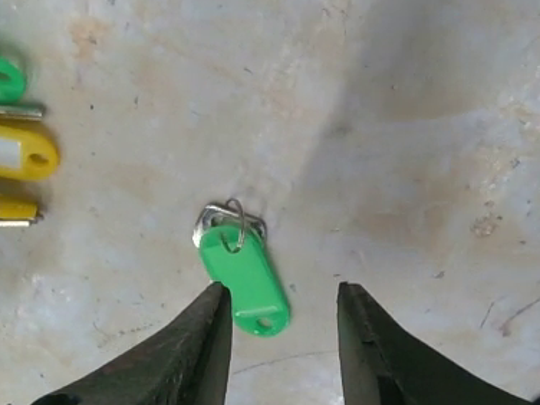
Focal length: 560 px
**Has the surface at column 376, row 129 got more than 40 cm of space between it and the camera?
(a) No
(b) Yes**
(a)

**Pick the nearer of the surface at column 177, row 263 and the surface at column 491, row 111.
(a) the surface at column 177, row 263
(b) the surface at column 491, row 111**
(b)

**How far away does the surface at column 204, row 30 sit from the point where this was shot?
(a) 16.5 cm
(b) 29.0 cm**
(a)

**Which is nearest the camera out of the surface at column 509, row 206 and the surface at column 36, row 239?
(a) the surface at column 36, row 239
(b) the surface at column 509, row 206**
(b)

